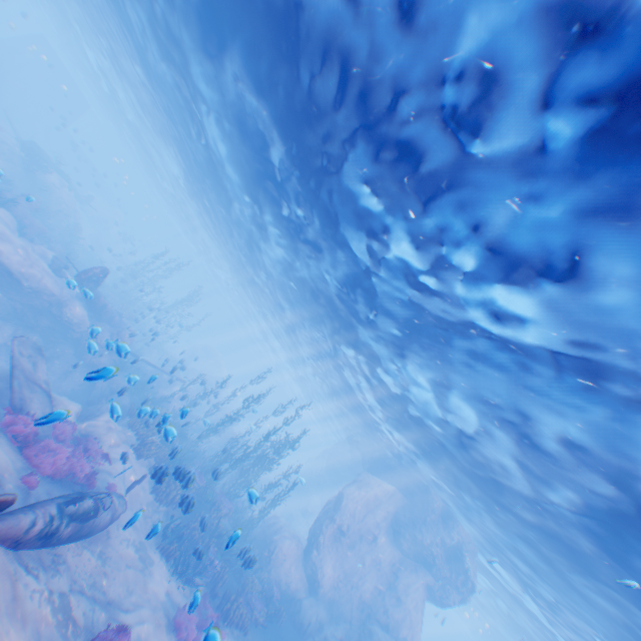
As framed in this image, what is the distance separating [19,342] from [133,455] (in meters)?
6.85

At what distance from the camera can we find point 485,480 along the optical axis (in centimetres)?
1550

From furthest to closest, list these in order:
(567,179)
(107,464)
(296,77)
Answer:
(107,464) → (296,77) → (567,179)

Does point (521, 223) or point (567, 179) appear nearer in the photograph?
point (567, 179)

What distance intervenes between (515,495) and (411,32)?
1666 centimetres

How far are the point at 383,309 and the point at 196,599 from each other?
36.0 feet

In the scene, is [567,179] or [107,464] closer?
[567,179]

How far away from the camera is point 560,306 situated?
714 centimetres

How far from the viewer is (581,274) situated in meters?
6.38

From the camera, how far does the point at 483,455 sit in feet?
46.5

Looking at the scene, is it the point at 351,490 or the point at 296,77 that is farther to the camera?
the point at 351,490

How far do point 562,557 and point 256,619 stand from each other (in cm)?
1354

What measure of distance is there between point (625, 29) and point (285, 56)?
8.56 metres

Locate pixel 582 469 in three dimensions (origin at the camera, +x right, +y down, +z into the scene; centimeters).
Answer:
(781, 444, 956)

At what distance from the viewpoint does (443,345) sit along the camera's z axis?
463 inches

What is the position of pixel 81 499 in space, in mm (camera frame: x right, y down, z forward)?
(-6615, 4951, 8875)

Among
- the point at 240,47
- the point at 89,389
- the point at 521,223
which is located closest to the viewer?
the point at 521,223

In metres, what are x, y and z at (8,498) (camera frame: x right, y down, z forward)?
(-4.32, 2.46, 4.44)

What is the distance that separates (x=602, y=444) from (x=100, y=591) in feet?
46.4

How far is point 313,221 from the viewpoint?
14477 millimetres

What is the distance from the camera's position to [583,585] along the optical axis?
13602 mm

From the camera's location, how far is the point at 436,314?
11047mm

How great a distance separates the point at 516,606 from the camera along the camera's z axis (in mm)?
23672
